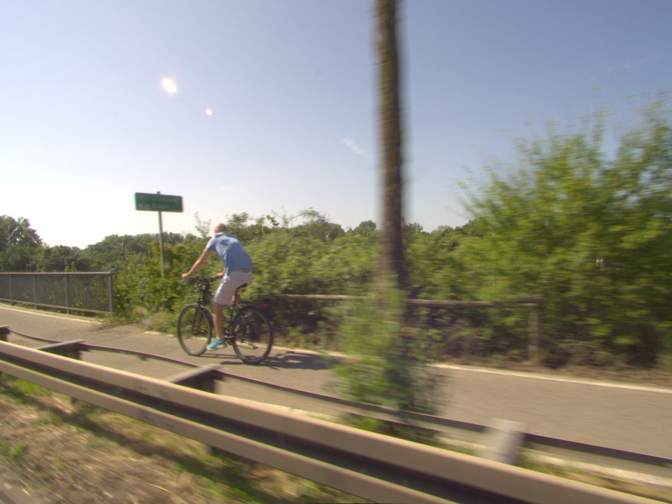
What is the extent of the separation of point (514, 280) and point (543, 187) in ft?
3.68

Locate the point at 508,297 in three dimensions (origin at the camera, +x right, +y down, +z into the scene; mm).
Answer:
(2127, 536, 4973)

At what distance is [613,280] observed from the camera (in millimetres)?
4785

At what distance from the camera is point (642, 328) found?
443 cm

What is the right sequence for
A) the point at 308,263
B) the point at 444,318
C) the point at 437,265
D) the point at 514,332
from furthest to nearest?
the point at 308,263 → the point at 437,265 → the point at 444,318 → the point at 514,332

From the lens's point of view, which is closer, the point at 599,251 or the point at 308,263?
the point at 599,251

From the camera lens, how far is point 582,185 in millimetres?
4528

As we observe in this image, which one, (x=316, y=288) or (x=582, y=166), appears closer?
(x=582, y=166)

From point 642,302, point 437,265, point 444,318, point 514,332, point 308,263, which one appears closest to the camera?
point 642,302

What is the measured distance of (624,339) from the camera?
426 cm

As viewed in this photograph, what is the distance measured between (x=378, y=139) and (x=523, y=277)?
12.7 feet

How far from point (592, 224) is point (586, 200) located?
37 cm

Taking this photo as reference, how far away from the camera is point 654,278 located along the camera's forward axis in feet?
14.0

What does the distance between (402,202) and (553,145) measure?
345 centimetres

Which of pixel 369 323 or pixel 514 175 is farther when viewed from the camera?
pixel 369 323

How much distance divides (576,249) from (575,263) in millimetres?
164

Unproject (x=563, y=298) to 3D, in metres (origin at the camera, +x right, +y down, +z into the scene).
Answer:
(2.60, 0.51, 4.60)

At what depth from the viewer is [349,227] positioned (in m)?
8.01

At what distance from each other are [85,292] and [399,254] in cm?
983

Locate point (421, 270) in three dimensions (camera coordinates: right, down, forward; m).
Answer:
(1.19, 0.25, 5.70)

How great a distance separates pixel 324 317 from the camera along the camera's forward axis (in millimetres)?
6901

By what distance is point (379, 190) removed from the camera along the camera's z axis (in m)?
2.59

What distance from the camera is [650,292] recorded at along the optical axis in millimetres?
4336
